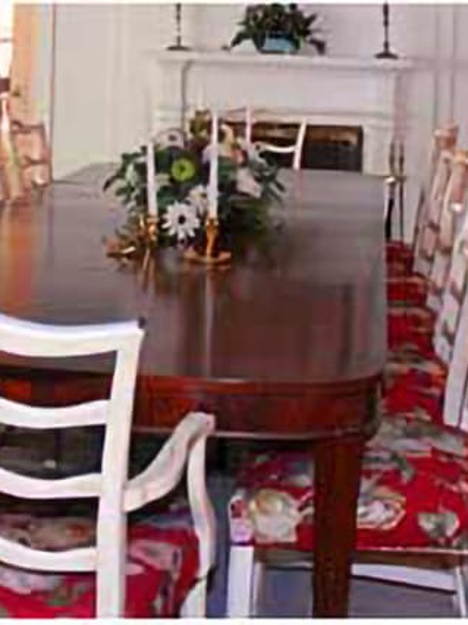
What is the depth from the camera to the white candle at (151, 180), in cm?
350.6
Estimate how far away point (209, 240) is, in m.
3.330
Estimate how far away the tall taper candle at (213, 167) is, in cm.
343.0
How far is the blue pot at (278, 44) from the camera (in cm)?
799.6
